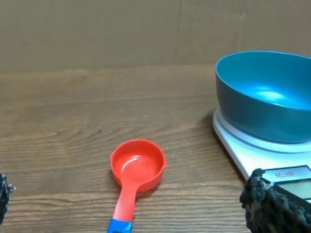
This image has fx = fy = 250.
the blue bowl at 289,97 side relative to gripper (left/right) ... right
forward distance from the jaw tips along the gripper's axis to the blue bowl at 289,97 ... 27.5 cm
